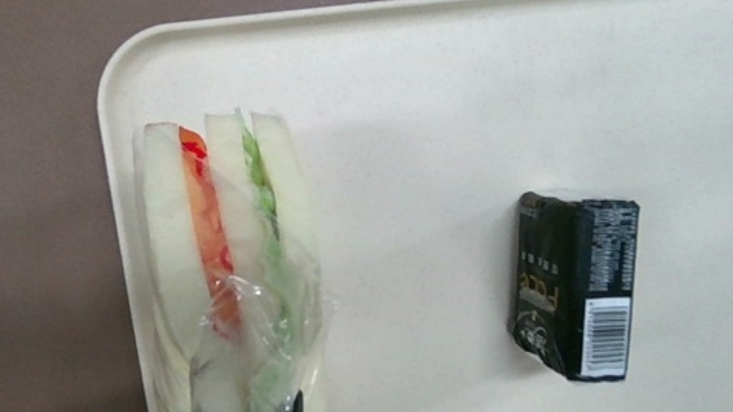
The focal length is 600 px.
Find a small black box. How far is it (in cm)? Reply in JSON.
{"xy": [576, 261], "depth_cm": 23.5}
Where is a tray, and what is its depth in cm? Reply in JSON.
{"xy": [664, 91], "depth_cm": 28.2}
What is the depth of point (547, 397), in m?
0.294
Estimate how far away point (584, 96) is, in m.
0.278
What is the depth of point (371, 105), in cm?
26.9
